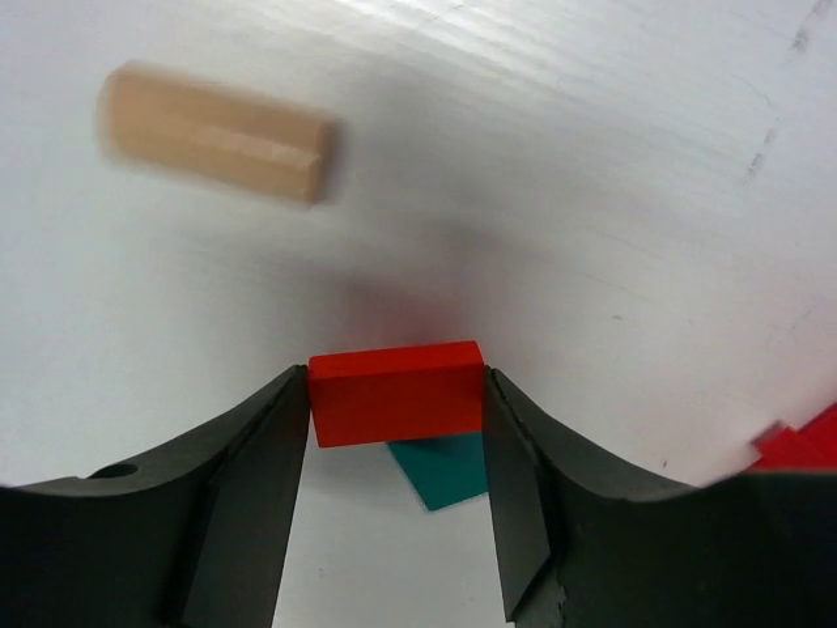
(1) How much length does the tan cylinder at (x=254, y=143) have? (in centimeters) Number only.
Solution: 5.5
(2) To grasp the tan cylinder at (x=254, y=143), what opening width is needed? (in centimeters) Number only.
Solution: 2.3
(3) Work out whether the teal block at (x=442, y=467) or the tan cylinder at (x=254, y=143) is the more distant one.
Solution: teal block
